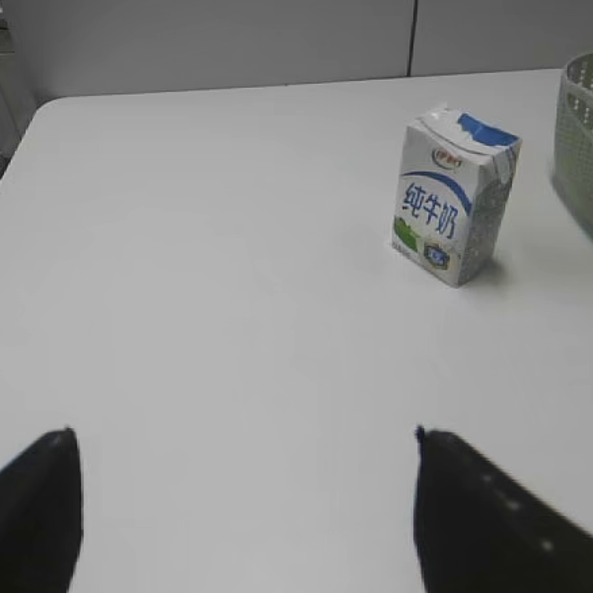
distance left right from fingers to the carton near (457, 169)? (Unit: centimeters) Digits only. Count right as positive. 13.2
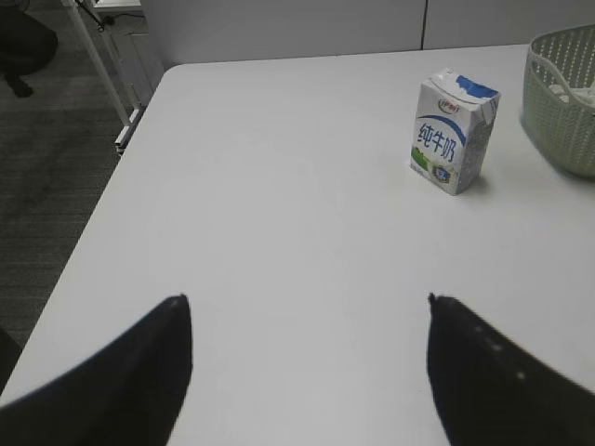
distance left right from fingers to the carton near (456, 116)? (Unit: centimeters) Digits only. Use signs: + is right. 13.4
